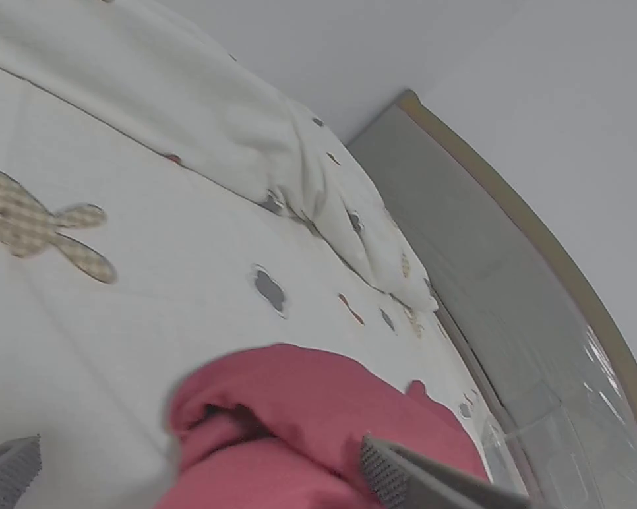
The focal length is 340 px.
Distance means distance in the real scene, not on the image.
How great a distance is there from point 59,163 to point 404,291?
54.4cm

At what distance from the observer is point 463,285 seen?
105.7 cm

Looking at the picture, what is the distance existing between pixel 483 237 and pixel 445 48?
0.703 metres

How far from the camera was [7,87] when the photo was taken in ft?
0.517

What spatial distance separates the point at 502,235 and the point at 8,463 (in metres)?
1.152

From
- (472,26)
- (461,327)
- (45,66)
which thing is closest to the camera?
(45,66)

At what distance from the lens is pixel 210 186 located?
12.21 inches

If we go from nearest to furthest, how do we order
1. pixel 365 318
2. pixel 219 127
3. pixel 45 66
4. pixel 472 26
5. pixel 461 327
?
pixel 45 66 → pixel 219 127 → pixel 365 318 → pixel 461 327 → pixel 472 26

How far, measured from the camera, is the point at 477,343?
3.268 feet

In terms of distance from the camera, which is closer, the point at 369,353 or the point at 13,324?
the point at 13,324

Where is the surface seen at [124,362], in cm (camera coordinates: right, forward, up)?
(-7.6, 11.8, -4.4)

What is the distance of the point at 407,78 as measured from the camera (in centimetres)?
121.4

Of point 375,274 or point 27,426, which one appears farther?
point 375,274

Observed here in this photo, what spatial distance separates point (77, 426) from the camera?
84 millimetres

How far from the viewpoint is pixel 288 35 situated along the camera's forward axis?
0.825 m

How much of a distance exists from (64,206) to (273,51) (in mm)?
858

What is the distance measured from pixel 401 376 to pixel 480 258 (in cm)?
76.2

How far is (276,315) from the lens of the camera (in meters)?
0.252

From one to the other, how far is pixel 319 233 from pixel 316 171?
99 millimetres

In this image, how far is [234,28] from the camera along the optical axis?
723 millimetres

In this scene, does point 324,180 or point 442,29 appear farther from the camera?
point 442,29

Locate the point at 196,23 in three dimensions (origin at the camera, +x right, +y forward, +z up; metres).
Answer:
(-0.235, 0.656, 0.528)

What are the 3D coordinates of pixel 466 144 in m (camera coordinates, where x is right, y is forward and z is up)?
(0.499, 1.132, 0.352)
